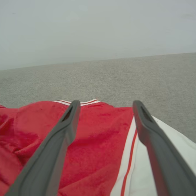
Checking: how far is the point at x=146, y=101 from my camera right now? (in cm)
24.9 cm
What is the depth value of the point at x=90, y=44? (in cm)
55.6 cm
Distance from the point at x=40, y=93 to the garment at x=100, y=138? (in cm)
19.9 cm
Camera-to-garment at x=100, y=138 range? (in cm)
20.2 cm
